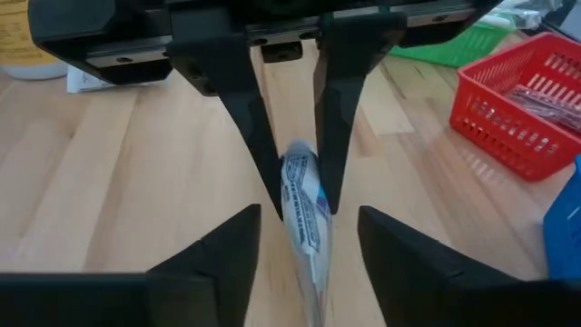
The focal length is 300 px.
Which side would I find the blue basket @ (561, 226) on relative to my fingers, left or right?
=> Right
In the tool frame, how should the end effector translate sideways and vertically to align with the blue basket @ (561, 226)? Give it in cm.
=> Right 16.7 cm, then down 4.9 cm
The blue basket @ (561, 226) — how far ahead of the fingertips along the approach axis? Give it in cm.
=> 6.8 cm
